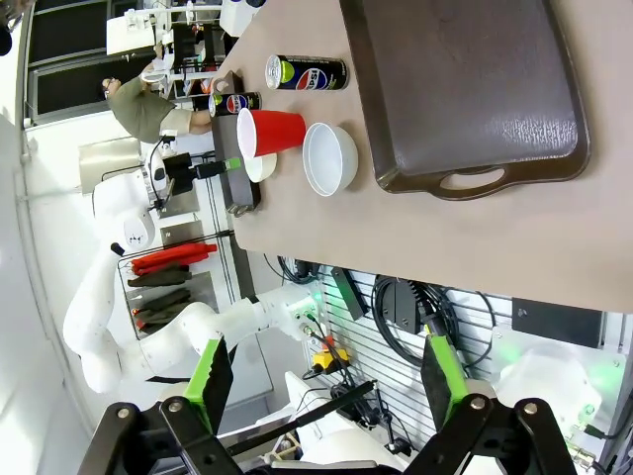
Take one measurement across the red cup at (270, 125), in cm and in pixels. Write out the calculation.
Physical span ≈ 7.8 cm
Opposite edges: (269, 110), (273, 153)
Span in pixels = √((273 − 269)² + (153 − 110)²) = 43 px
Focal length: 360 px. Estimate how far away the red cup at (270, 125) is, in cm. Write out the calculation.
Depth = focal length × physical span / span in pixels = 360 × 7.8 / 43 = 65.3 cm
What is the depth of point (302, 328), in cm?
107.0
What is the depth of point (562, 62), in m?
0.234
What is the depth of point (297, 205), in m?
0.745
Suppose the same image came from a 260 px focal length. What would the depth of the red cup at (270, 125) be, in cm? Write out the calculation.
Depth = focal length × physical span / span in pixels = 260 × 7.8 / 43 = 47.2 cm
